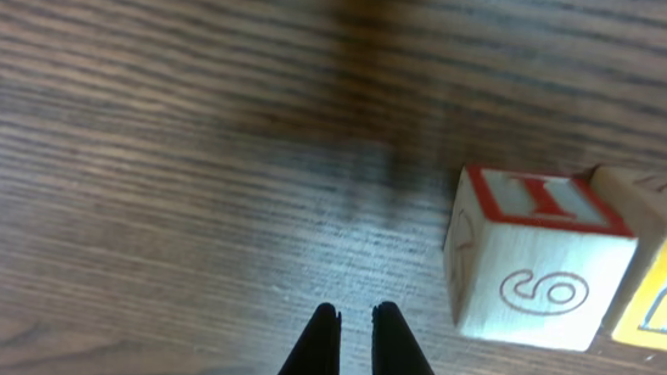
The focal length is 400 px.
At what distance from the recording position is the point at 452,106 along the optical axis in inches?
3.76

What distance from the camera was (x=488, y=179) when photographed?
9.4cm

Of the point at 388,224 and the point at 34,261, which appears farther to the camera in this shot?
the point at 34,261

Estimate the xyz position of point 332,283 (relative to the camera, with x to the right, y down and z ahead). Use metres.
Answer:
(0.000, 0.030, 0.124)

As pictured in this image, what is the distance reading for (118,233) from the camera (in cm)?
12.7

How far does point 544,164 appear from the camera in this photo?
99 millimetres

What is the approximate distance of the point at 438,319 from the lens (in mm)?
125

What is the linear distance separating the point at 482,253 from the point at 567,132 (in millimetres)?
42

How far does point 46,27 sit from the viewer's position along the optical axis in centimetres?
10.1

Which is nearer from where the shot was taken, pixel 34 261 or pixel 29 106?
pixel 29 106

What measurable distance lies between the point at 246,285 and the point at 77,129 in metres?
0.067

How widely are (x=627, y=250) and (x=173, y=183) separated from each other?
0.112 meters

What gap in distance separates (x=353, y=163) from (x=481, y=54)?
4.1 cm

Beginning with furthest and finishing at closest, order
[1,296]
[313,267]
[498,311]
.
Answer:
1. [1,296]
2. [313,267]
3. [498,311]

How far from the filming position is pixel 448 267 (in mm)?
103

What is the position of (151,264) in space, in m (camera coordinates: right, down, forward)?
(-0.059, 0.025, 0.131)

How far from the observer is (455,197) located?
10.4 cm

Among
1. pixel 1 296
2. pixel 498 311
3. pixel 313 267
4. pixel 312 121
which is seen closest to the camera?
pixel 498 311

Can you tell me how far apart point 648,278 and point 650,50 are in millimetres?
50

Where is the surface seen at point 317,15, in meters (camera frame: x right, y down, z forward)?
(-0.004, -0.040, 0.091)

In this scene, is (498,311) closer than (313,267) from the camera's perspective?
Yes

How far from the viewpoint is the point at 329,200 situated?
0.366 feet
